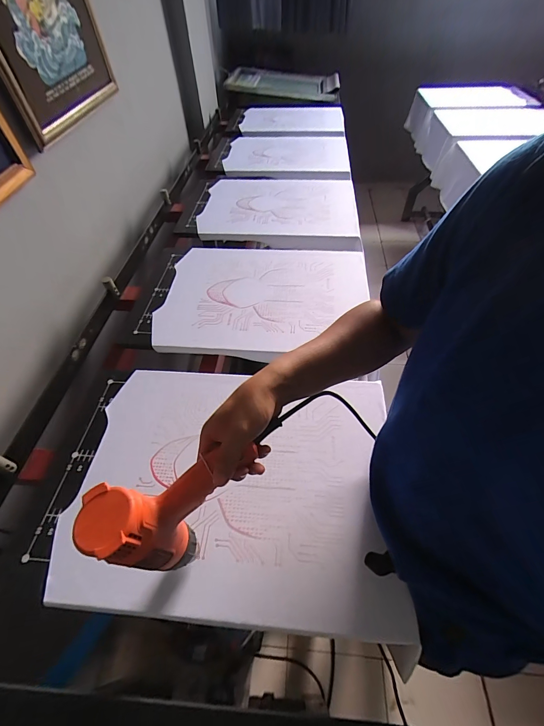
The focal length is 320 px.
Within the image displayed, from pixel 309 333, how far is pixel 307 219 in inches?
21.58

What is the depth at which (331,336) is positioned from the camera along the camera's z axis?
427 millimetres

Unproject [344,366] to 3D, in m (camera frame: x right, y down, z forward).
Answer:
(0.097, 0.005, 0.426)

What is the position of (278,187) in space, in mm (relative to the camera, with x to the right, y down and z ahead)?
(25, -701, 1282)

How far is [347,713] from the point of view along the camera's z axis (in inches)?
38.22

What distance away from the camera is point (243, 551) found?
0.476 metres

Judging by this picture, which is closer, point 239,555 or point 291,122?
point 239,555

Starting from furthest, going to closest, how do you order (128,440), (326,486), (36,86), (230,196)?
(230,196), (36,86), (128,440), (326,486)

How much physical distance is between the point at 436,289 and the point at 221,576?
46.4cm

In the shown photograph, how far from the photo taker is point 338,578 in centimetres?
45.1

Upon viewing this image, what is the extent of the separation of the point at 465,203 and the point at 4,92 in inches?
33.07

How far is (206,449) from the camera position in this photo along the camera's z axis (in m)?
0.355

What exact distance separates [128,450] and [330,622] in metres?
0.416

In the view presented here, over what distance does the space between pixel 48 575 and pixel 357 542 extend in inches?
17.79

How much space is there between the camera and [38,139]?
0.706m

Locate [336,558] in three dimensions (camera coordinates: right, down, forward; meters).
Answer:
(0.094, 0.284, 0.466)

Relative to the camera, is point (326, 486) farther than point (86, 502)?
Yes

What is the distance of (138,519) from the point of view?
303 millimetres

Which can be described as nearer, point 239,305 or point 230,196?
point 239,305

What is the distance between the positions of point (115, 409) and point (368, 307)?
506 millimetres

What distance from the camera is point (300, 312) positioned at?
2.620 feet

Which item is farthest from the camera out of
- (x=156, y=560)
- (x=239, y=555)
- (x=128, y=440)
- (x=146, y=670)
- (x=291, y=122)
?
(x=291, y=122)

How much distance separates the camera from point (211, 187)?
126.5 centimetres
